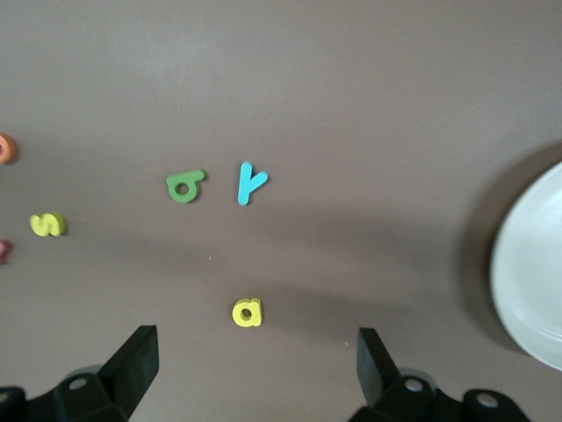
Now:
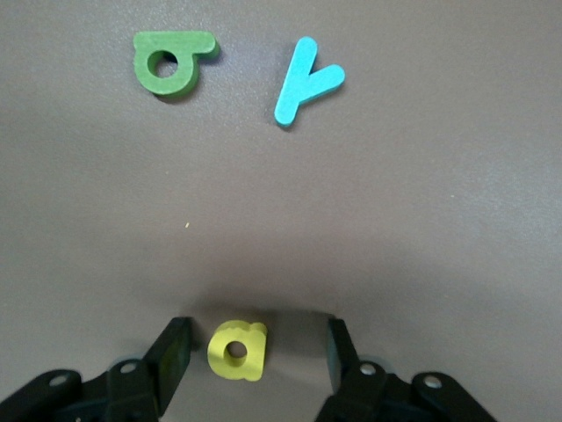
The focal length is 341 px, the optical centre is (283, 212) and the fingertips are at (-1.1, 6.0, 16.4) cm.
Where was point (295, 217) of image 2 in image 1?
[259, 245]
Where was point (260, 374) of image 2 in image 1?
[260, 322]
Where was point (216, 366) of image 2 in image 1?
[238, 321]
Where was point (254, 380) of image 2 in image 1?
[257, 325]
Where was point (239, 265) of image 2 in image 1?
[239, 272]
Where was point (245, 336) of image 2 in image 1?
[249, 305]
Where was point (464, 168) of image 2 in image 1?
[335, 198]
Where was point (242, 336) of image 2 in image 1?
[247, 306]
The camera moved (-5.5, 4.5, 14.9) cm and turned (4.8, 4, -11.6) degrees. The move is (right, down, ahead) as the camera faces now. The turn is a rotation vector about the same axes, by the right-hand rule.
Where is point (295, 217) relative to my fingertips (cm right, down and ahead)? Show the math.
Match in image 1: (259, 245)
Lens distortion: small
With the camera's turn undone = (259, 245) rotated by (-4.8, -4, 11.6) degrees = (225, 266)
Parallax in x = 225 - 295 = -70 px
Pixels from centre = 225 - 283 = -58 px
Depth = (focal length * move right - pixels from centre * move ahead) / parallax = (341 * (-5.5) - (-58) * 14.9) / (-70) = (-1875.5 - (-864.2)) / (-70) = -1011.3 / (-70) = 14.4 cm
Right of the camera = (x - centre x) * depth / focal length = (295 - 283) * 14.4 / 341 = 0.5 cm
Down from the camera = (y - centre y) * depth / focal length = (217 - 212) * 14.4 / 341 = 0.2 cm
Offset = (right, down, depth) - fingertips = (0.5, 0.2, 14.4) - (-1.1, 6.0, 16.4) = (1.6, -5.8, -2.0) cm
Would the fingertips close on that exact spot? no
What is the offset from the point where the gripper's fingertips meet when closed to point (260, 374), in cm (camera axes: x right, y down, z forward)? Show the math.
Match in image 1: (260, 322)
Lens distortion: small
With the camera's turn undone = (260, 322) rotated by (-4.8, -4, 11.6) degrees = (209, 346)
Parallax in x = 209 - 260 = -51 px
Pixels from centre = 209 - 283 = -74 px
Depth = (focal length * move right - pixels from centre * move ahead) / parallax = (341 * (-5.5) - (-74) * 14.9) / (-51) = (-1875.5 - (-1102.6)) / (-51) = -772.9 / (-51) = 15.2 cm
Right of the camera = (x - centre x) * depth / focal length = (260 - 283) * 15.2 / 341 = -1.0 cm
Down from the camera = (y - centre y) * depth / focal length = (374 - 212) * 15.2 / 341 = 7.2 cm
Offset = (right, down, depth) - fingertips = (-1.0, 7.2, 15.2) - (-1.1, 6.0, 16.4) = (0.1, 1.2, -1.2) cm
Would the fingertips close on that exact spot? maybe
